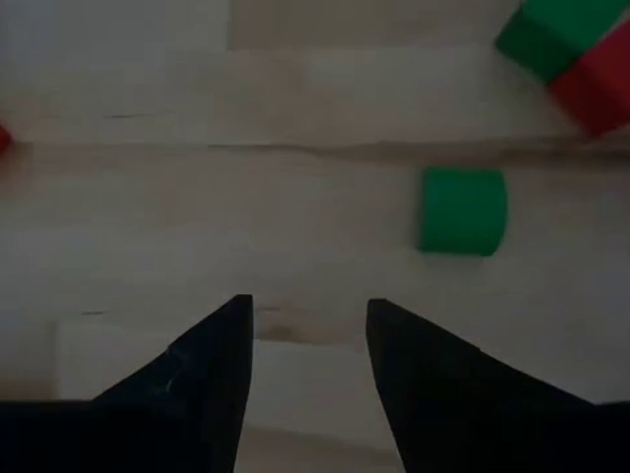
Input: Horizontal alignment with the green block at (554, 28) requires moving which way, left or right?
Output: right
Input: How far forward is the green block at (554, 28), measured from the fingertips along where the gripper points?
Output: about 3.1 in
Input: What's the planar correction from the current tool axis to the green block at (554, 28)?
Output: 3.7 in right and 2.9 in up
